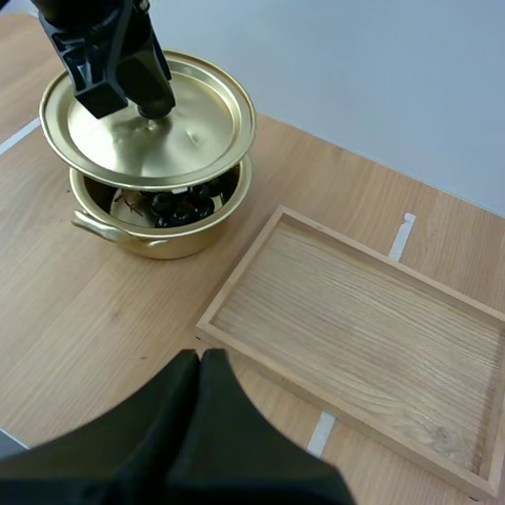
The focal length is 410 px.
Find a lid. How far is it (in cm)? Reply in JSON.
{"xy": [125, 149], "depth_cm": 31.4}
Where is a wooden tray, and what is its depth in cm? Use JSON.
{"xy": [408, 360], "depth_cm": 36.4}
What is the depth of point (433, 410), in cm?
34.2
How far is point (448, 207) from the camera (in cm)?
47.8
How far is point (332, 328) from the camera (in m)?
0.373
